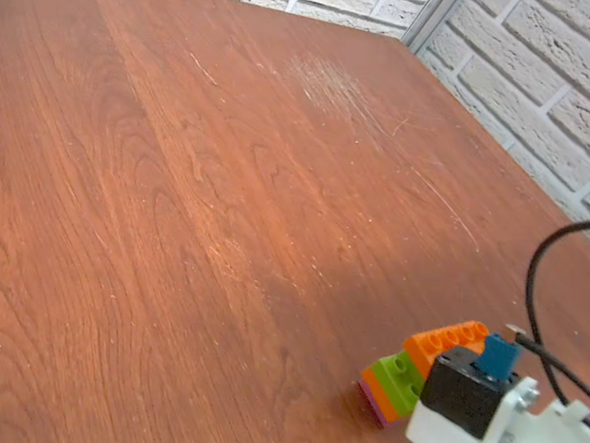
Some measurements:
distance from the toy blocks at <401, 378> to the spot at <489, 139>? 554 millimetres
Is it the case that the toy blocks at <401, 378> lies farther from the camera than the spot at <20, 258>? yes
What's the camera's distance to the spot at <392, 364>? 324 millimetres
depth of the spot at <89, 155> 341 millimetres
Tell me which of the spot at <212, 126> and the spot at <500, 343> is more distant from the lens. the spot at <212, 126>
Find the real distance, not the image one, between the spot at <140, 80> and the spot at <20, 258>. 229 millimetres
